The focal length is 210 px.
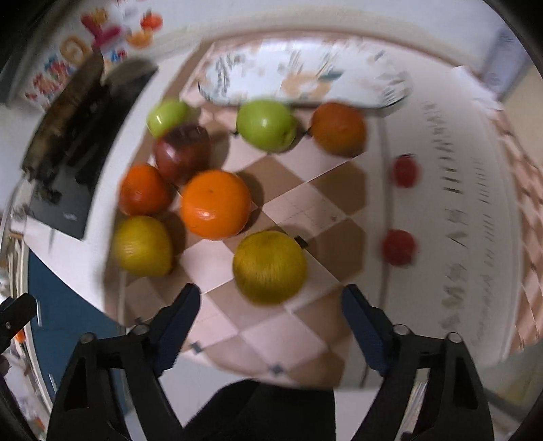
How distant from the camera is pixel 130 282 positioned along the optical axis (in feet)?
0.696

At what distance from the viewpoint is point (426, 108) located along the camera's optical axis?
191 millimetres

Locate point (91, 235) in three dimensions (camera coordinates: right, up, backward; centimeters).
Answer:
(-28.5, -0.9, -24.3)

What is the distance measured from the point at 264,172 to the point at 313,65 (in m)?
0.187

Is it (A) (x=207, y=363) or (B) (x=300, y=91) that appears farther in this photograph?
(B) (x=300, y=91)

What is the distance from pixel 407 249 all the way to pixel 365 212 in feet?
0.178

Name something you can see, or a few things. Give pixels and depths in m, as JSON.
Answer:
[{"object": "dark red apple", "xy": [181, 152], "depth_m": 0.170}, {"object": "round yellow fruit", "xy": [269, 266], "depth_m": 0.141}, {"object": "green apple", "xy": [265, 125], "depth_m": 0.169}, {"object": "oval patterned plate", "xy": [301, 81], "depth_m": 0.220}, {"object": "checkered mat", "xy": [291, 189], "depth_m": 0.199}]

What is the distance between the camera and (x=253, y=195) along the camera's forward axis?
20.5cm

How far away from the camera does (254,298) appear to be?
0.484ft

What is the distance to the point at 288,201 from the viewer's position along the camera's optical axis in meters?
0.198

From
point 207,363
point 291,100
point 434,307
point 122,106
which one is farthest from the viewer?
point 122,106

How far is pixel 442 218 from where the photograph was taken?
0.164 m

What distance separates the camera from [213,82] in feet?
0.759

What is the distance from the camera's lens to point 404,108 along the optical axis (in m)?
0.196

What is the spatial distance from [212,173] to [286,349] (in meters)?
0.169

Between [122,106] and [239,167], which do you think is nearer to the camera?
[239,167]

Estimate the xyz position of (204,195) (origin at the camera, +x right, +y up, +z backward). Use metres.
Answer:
(-0.053, 0.028, -0.162)

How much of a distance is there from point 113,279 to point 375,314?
294 mm
